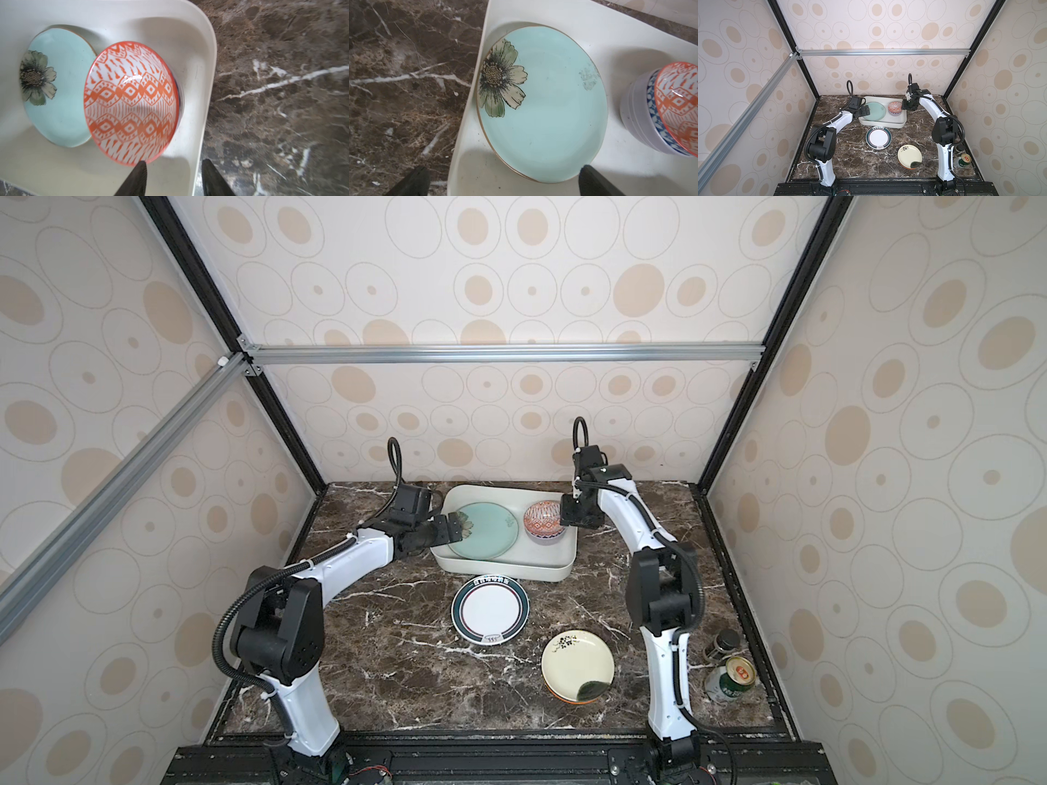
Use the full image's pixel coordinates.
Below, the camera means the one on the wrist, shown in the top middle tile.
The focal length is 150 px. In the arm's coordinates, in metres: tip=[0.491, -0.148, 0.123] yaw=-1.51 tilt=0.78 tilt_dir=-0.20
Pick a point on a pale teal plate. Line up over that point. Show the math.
Pale teal plate: at (542, 105)
Going straight down, the gripper lands at: (479, 156)
Gap right in the image: about 0.085 m
Gap up in the image: about 0.062 m
Image right, in the arm's axes = (cos(yaw), sin(yaw)) = (cos(-1.51), sin(-1.51)) = (0.061, -0.998)
Image up, in the arm's axes = (-sin(yaw), cos(yaw)) = (0.998, 0.061)
Move = gap right * image right + gap up * image up = 0.085 * (0.061, -0.998) + 0.062 * (0.998, 0.061) = (0.067, -0.081) m
New position = tip + move = (0.491, -0.148) + (0.067, -0.081) = (0.558, -0.229) m
Length of the move = sqrt(0.067^2 + (-0.081)^2) = 0.105 m
Already lined up (within 0.02 m)? 0.105 >= 0.02, so no
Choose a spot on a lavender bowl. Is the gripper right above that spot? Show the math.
Lavender bowl: at (635, 112)
Going straight down, the gripper lands at: (479, 156)
Gap right in the image: about 0.205 m
Gap up in the image: about 0.052 m
Image right, in the arm's axes = (cos(yaw), sin(yaw)) = (cos(-1.51), sin(-1.51)) = (0.061, -0.998)
Image up, in the arm's axes = (-sin(yaw), cos(yaw)) = (0.998, 0.061)
Move = gap right * image right + gap up * image up = 0.205 * (0.061, -0.998) + 0.052 * (0.998, 0.061) = (0.064, -0.201) m
New position = tip + move = (0.491, -0.148) + (0.064, -0.201) = (0.555, -0.349) m
Length of the move = sqrt(0.064^2 + (-0.201)^2) = 0.211 m
Lined up (within 0.02 m)? 0.211 >= 0.02, so no
